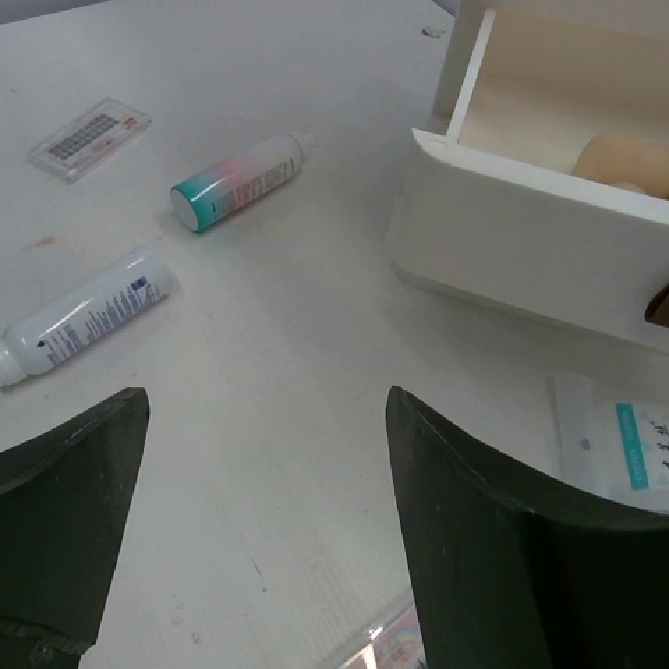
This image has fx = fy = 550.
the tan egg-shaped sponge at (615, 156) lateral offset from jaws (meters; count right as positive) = +0.174
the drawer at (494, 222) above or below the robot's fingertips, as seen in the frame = above
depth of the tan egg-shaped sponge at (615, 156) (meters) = 0.279
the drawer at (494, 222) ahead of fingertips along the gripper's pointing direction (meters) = 0.118
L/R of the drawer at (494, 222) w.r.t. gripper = right
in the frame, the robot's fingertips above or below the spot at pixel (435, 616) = above
